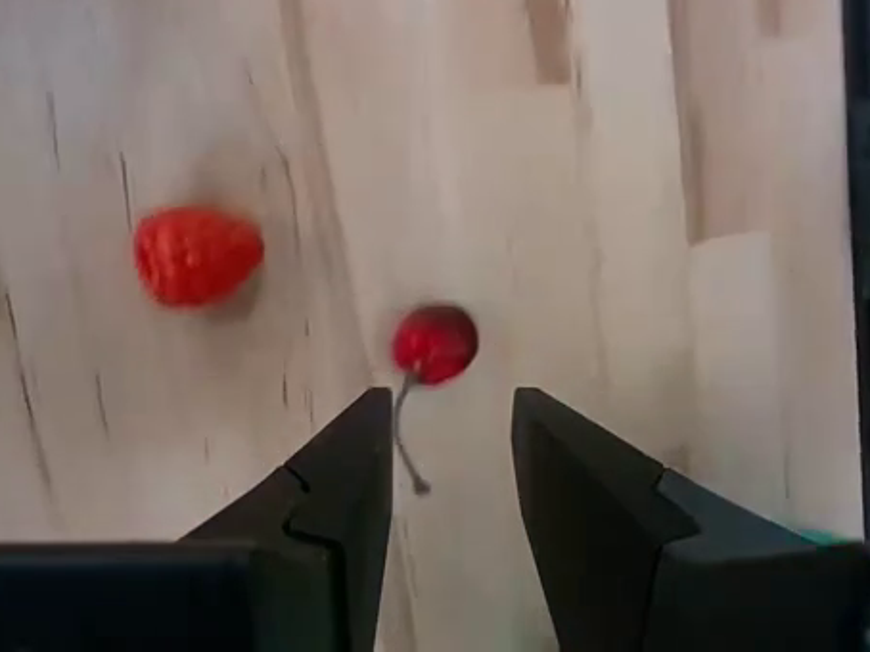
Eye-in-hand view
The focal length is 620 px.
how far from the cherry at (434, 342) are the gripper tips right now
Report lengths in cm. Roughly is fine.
From the end effector fingertips to the cherry at (434, 342) it is 5 cm.

